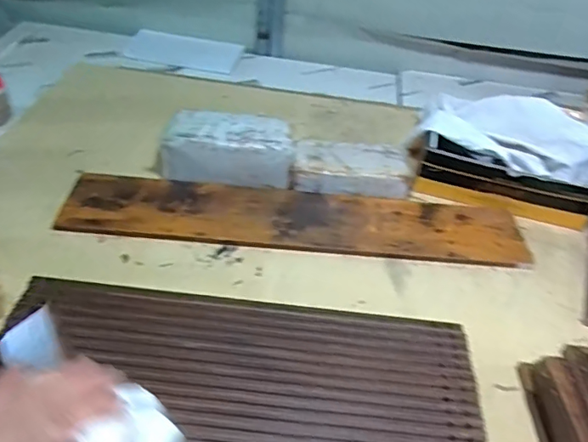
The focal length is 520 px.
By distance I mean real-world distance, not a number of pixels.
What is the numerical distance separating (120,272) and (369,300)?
14.05 inches

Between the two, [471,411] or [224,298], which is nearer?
[471,411]

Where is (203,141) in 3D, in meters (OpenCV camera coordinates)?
(-0.147, -0.129, 0.839)

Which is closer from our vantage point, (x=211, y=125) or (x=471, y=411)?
(x=471, y=411)

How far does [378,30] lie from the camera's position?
1.382 meters

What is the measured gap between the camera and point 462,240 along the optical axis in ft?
2.787

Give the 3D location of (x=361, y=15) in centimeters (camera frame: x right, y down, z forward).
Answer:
(17.7, -53.9, 136.0)

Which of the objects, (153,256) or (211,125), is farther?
(211,125)

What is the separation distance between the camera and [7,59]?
935 millimetres

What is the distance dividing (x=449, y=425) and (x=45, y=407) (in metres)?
0.413

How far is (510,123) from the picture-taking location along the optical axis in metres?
0.974

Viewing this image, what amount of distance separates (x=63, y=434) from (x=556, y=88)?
1425mm

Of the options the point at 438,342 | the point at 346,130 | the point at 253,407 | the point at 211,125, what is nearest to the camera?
the point at 253,407

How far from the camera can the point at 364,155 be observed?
0.902m

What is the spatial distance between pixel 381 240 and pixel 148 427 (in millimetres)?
533

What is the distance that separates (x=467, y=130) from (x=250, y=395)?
609mm

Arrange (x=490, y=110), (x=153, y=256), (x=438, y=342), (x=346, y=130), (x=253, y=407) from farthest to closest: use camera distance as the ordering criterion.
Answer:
(x=346, y=130)
(x=490, y=110)
(x=153, y=256)
(x=438, y=342)
(x=253, y=407)

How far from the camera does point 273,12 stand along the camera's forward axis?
1.232 metres

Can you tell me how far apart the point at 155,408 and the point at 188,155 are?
508 millimetres

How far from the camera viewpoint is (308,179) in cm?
87.8

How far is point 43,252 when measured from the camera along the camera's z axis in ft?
2.451

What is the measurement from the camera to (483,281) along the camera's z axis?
0.795 meters

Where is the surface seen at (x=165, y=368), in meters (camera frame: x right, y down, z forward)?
(-0.146, 0.167, 0.588)
